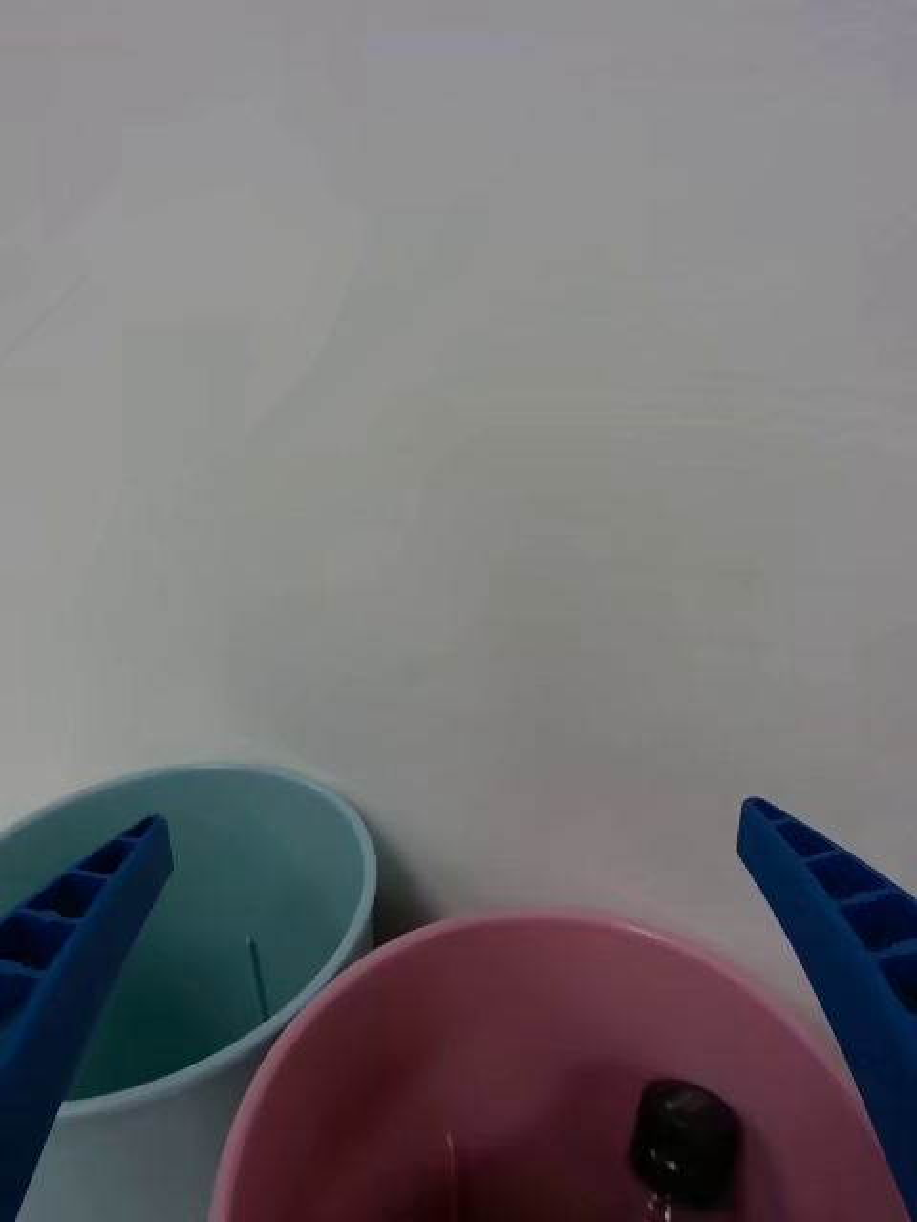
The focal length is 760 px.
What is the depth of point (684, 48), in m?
0.17
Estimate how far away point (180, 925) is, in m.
0.35
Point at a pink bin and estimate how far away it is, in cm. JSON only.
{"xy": [476, 1032], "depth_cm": 26.0}
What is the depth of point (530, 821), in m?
0.28
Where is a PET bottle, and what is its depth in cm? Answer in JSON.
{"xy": [684, 1142], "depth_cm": 22.8}
